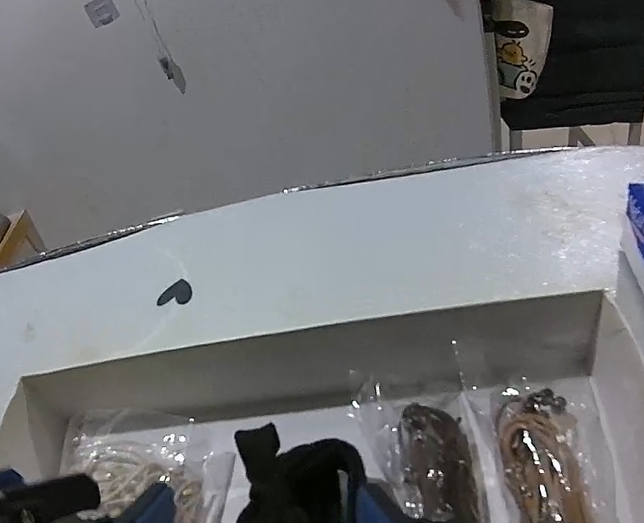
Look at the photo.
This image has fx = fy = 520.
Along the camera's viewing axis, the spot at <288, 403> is 26.3 cm out.
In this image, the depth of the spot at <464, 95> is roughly 99.8 cm.
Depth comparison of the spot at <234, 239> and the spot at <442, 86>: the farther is the spot at <442, 86>.
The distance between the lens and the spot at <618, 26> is 91.1 cm.
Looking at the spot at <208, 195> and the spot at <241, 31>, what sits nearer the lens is the spot at <241, 31>.
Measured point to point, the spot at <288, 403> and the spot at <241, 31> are 82.6 cm apart.
